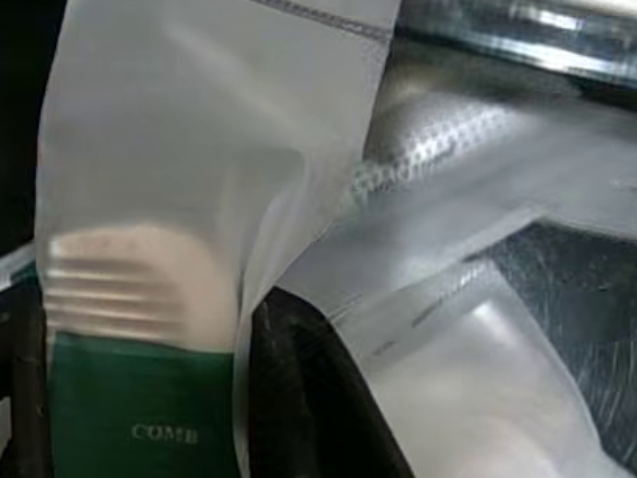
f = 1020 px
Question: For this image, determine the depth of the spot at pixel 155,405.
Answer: 11.9 cm

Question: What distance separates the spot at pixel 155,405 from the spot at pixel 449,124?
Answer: 7.1 cm

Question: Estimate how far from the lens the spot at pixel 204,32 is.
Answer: 12.4 cm

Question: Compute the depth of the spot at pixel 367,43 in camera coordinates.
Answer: 13.1 cm

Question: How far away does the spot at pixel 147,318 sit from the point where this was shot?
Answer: 12.1 cm

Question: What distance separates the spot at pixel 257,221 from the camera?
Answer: 13.1 cm

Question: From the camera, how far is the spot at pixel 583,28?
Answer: 13.4 cm

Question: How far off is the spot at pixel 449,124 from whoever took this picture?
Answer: 16.8 cm

